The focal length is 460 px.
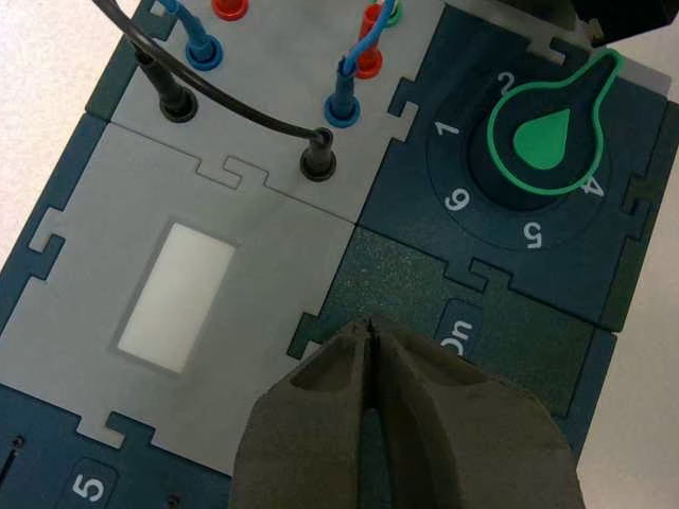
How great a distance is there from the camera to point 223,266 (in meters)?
0.167

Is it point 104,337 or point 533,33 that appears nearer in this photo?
point 104,337

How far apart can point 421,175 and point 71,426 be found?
6.04 inches

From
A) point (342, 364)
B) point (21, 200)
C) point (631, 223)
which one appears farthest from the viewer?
point (21, 200)

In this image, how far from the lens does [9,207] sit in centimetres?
24.6

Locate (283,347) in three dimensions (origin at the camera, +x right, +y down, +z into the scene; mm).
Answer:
(-20, 33, 165)

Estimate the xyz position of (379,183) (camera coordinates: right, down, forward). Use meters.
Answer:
(0.015, -0.027, 0.175)

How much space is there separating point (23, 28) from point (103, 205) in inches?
6.83

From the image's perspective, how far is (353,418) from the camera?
3.03 inches

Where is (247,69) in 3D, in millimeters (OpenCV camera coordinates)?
(-35, -71, 175)

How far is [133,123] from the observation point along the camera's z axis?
169 mm

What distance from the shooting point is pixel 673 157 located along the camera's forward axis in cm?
18.6

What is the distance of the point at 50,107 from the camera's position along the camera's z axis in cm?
25.4

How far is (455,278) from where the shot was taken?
0.172 meters

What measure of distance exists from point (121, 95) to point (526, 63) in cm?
15.9

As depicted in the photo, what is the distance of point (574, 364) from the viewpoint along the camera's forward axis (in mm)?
172

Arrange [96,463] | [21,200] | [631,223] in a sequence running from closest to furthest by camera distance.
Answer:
1. [96,463]
2. [631,223]
3. [21,200]

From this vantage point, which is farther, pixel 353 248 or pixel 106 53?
pixel 106 53

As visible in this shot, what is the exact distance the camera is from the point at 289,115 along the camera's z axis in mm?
175

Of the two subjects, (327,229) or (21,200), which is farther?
(21,200)

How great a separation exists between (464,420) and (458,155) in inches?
4.92

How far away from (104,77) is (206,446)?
0.140 meters

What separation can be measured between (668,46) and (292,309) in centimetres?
29.8
